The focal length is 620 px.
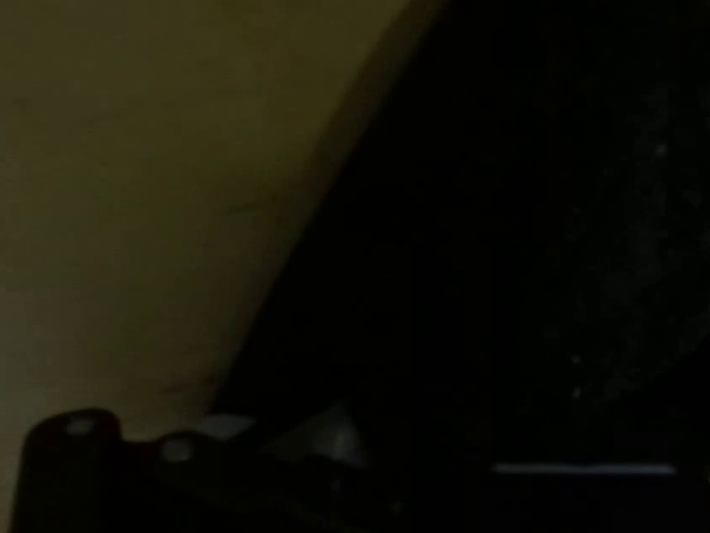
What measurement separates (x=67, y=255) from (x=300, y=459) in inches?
1.94

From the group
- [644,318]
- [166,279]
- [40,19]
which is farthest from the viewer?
[644,318]

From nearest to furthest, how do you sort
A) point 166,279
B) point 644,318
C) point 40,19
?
point 40,19, point 166,279, point 644,318

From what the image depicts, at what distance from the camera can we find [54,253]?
9.7 cm

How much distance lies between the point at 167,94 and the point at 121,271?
30mm

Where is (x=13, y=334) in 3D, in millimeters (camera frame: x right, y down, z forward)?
(-55, 11, 102)

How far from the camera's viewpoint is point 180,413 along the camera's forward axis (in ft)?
0.356

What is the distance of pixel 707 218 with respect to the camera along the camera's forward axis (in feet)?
0.412

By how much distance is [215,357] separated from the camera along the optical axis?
116mm

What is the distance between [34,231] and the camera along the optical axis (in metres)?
0.094

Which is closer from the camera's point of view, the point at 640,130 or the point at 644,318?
the point at 640,130

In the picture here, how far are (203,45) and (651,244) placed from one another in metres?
0.094

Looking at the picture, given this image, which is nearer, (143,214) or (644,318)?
(143,214)

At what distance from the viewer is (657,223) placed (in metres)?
0.123

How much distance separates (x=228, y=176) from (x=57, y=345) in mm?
41

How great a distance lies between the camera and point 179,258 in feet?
0.338

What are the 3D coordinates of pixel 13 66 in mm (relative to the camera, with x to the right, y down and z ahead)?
(-44, -26, 82)

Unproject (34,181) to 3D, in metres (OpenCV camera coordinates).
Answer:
(-0.045, -0.012, 0.091)

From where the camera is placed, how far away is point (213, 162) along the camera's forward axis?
0.096 m

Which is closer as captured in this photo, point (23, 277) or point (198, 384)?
point (23, 277)

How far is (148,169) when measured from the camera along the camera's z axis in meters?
0.094

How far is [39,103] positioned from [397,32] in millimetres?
51
